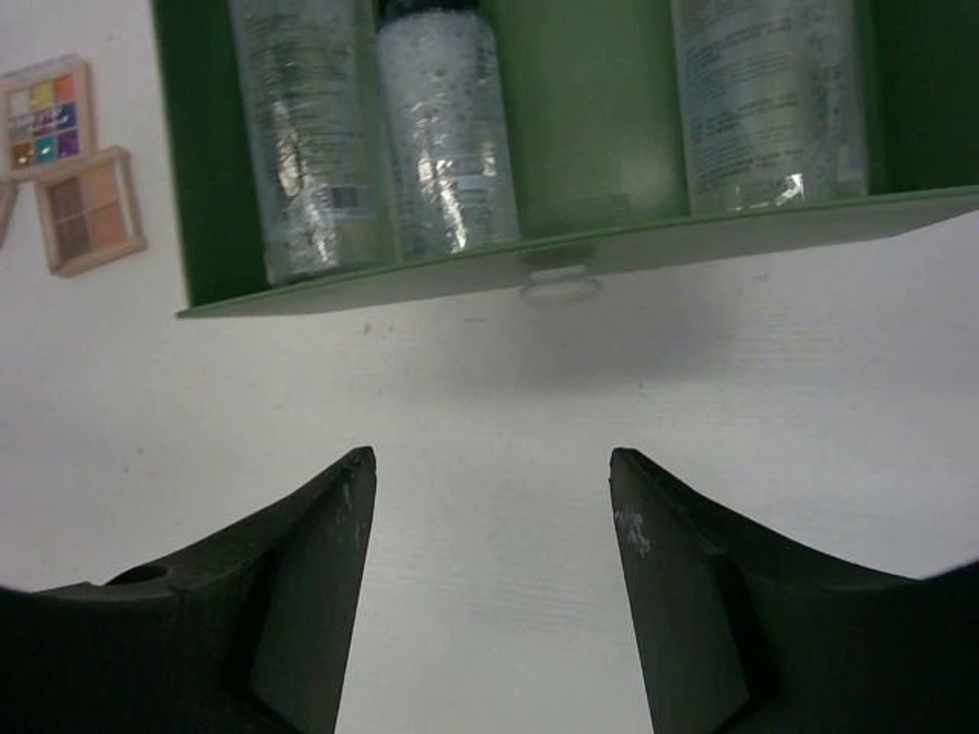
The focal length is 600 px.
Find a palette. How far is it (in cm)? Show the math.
Pixel: (86, 202)
Endpoints: (79, 161), (99, 265)
Apparent size = sqrt((99 - 79)^2 + (265 - 161)^2) = 106 px
Actual size ≈ 7.1 cm
Depth = focal length * actual size / apparent size = 600 * 7.1 / 106 = 40.2 cm
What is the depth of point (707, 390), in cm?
30.3
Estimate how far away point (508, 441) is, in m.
0.32
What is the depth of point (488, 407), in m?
0.33
